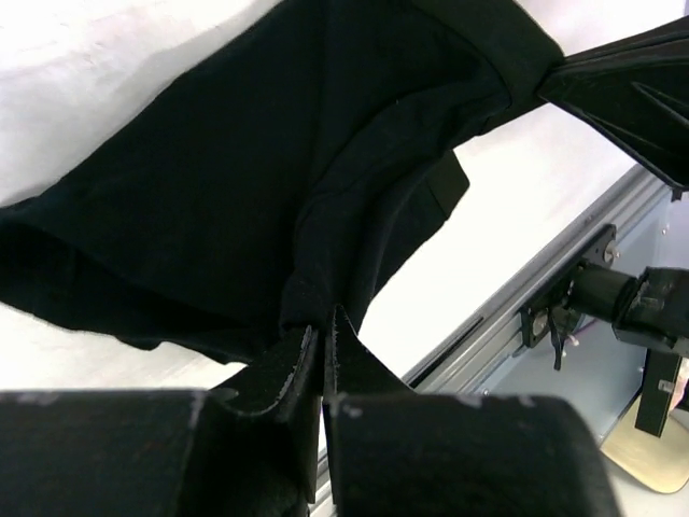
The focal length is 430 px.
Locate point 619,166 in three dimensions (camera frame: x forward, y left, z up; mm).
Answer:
(518, -343, 120)

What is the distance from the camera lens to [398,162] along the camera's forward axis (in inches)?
9.87

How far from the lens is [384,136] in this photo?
24.4cm

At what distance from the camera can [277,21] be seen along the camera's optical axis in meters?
0.21

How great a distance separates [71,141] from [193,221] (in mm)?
63

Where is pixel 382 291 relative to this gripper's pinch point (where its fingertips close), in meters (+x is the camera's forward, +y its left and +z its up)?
(0.179, -0.036, -0.004)

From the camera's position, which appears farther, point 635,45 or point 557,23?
point 557,23

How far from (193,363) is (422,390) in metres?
0.24

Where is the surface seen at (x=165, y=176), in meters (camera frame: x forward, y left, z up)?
(0.204, 0.086, 0.042)

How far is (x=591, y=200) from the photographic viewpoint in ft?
1.64

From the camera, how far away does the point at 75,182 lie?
0.18 metres

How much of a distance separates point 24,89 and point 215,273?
0.375 ft

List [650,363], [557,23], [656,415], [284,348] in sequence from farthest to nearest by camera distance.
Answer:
[656,415]
[650,363]
[557,23]
[284,348]

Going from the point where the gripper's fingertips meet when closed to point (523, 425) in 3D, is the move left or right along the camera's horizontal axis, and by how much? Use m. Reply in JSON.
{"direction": "right", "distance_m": 0.019}

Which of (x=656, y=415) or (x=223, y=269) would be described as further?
(x=656, y=415)

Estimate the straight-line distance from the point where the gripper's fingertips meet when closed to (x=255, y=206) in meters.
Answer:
0.11

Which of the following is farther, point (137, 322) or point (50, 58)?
point (137, 322)

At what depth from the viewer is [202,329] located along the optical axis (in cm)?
23.4

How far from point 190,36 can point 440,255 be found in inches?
9.66

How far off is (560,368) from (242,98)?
20.70 inches

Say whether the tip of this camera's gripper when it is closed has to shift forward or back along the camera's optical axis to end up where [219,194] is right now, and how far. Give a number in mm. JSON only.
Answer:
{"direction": "forward", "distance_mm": 73}

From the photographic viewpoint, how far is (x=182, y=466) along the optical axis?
3.0 centimetres

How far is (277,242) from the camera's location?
0.810 ft

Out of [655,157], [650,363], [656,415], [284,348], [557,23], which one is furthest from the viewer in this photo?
[656,415]

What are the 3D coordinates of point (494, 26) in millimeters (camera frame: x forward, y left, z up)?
(196, -71, 111)

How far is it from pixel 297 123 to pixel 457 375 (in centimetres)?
31.6

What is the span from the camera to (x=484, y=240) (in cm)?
39.2
